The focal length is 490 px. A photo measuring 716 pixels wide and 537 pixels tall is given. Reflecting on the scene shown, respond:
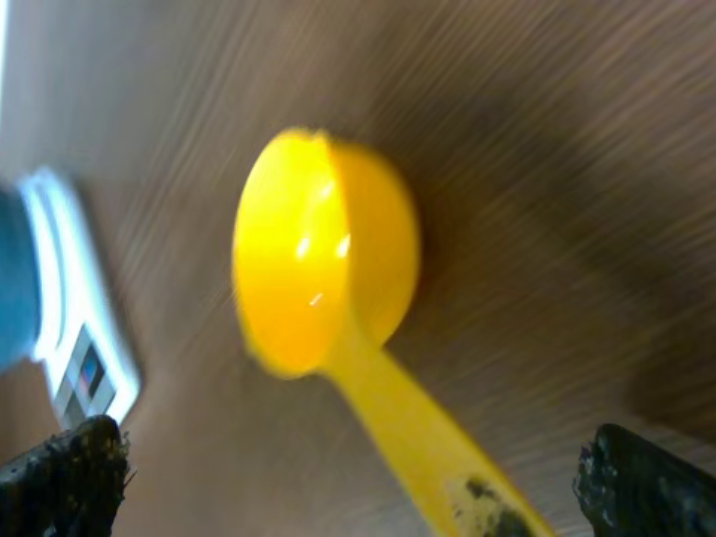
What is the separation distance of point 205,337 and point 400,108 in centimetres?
15.8

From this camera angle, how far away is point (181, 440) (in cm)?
27.6

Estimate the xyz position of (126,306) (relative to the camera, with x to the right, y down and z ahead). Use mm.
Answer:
(-154, 25, 321)

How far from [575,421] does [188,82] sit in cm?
21.9

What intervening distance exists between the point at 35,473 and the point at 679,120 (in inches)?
4.96

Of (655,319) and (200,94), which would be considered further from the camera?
(200,94)

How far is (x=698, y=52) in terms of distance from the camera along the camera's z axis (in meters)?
0.09

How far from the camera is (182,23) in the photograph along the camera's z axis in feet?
0.76

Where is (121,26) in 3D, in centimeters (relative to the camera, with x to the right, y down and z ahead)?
(-14.2, -14.6, 28.9)

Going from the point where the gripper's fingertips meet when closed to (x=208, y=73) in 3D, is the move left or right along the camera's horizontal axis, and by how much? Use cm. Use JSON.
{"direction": "left", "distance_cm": 6.8}

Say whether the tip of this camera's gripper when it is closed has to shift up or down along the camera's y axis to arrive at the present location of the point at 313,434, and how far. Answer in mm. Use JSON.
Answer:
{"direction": "down", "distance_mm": 29}

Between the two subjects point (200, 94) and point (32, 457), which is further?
point (200, 94)

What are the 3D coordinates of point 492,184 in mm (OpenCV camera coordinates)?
(34, -21, 122)

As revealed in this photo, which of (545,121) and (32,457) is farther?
(545,121)

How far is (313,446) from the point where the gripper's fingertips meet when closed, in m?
0.10

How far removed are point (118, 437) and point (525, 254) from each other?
0.321 ft

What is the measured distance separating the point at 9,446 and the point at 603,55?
0.97 meters

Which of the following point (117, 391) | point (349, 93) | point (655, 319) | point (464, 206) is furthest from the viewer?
point (117, 391)

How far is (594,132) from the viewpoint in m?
0.10

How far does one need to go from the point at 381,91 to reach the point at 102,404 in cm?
29.1

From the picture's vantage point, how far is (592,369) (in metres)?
0.11

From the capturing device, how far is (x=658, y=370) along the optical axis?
99mm

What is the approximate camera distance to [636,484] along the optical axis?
7.9 cm

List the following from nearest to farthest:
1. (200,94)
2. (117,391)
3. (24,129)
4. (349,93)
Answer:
(349,93)
(200,94)
(117,391)
(24,129)

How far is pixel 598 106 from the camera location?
10.2 cm

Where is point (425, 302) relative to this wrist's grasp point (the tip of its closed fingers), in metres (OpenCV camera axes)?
(0.019, -0.025, 0.045)

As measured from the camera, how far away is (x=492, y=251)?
0.12 m
